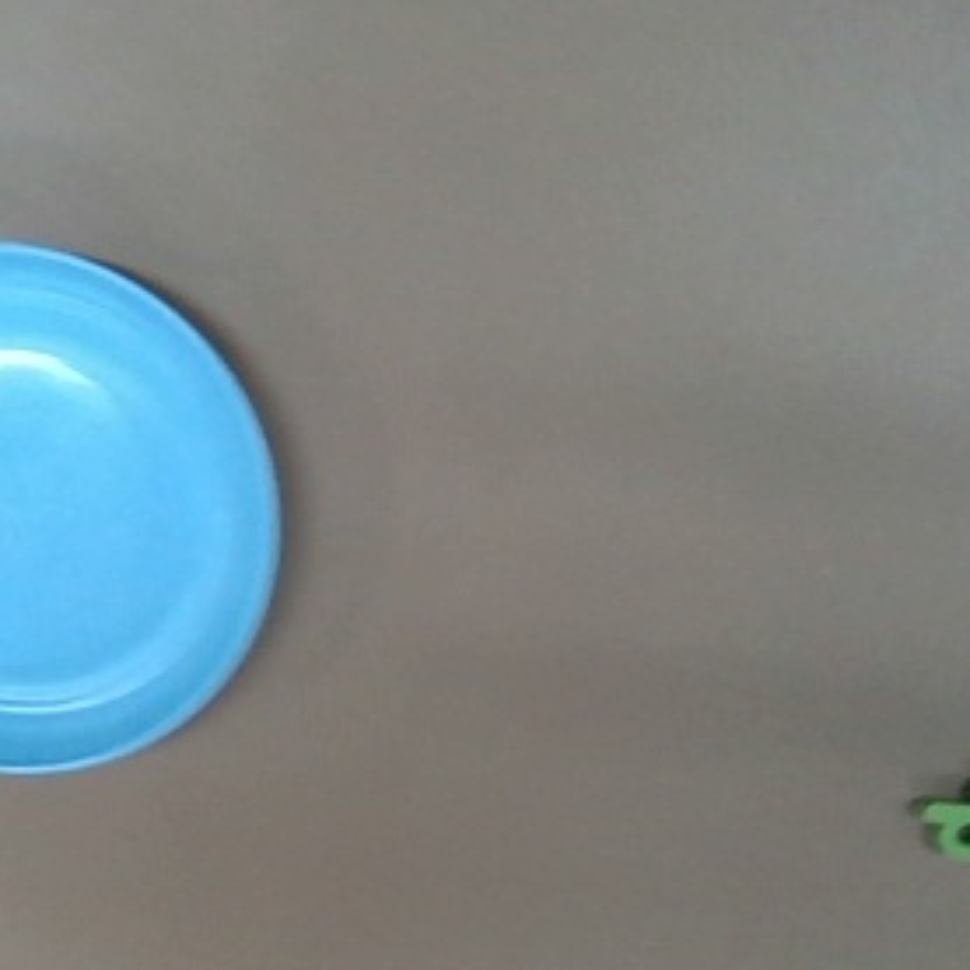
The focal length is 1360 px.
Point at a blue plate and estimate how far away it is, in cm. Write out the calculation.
Location: (12, 499)
Edges: (7, 246), (7, 768)
Size in the image = 768 - 246 = 522 px
Physical size ≈ 19.7 cm
Distance = focal length · physical size / size in the image = 1360 · 19.7 / 522 = 51.3 cm
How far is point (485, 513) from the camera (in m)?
0.520
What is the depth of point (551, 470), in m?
0.515
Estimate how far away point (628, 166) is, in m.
0.482
